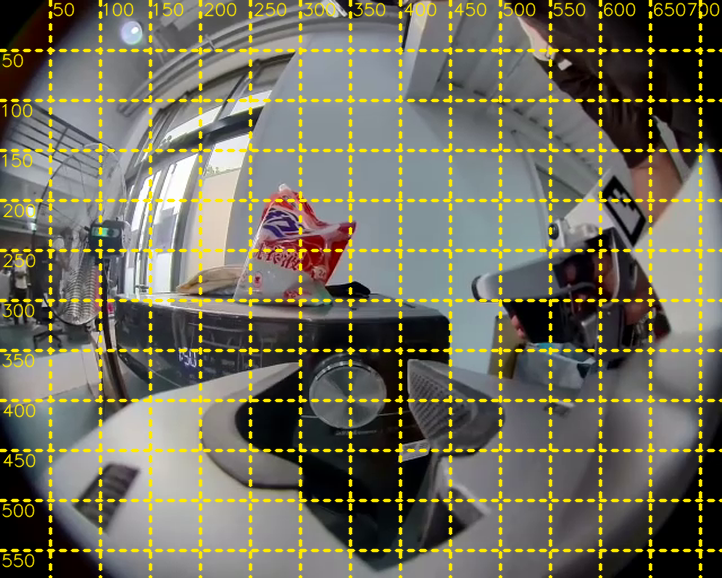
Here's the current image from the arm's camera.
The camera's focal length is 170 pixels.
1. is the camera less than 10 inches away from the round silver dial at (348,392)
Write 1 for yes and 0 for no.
1
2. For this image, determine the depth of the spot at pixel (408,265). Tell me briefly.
Somewhere near 36.1 inches.
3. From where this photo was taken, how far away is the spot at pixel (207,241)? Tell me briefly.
48.6 inches.
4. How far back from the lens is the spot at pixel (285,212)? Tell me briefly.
About 11.8 inches.
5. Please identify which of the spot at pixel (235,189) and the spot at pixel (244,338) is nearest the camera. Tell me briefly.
It's the spot at pixel (244,338).
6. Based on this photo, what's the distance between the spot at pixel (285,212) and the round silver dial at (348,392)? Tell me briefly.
Roughly 12.4 inches.
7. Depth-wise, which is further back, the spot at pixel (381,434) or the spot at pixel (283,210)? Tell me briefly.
It's the spot at pixel (283,210).
